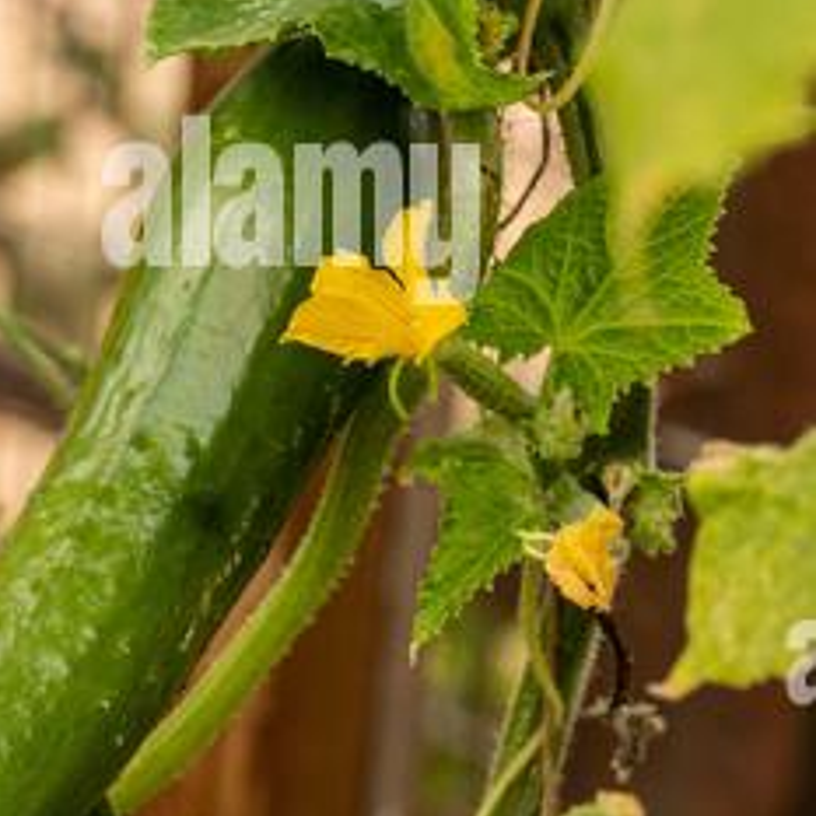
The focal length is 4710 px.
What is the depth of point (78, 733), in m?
0.99
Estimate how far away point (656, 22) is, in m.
0.62
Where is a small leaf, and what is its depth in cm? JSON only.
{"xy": [348, 12], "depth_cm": 96.8}
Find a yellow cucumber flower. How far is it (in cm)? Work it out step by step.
Pixel: (379, 299)
Edge pixels: (285, 341), (429, 274)
Size in pixels = √((429 − 285)² + (341 − 274)²) = 159 px
True size ≈ 3.2 cm
Distance = focal length × true size ÷ size in pixels = 4710 × 3.2 ÷ 159 = 94.8 cm
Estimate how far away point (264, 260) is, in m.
1.02
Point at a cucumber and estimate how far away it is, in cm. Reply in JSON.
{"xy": [124, 537], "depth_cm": 100.5}
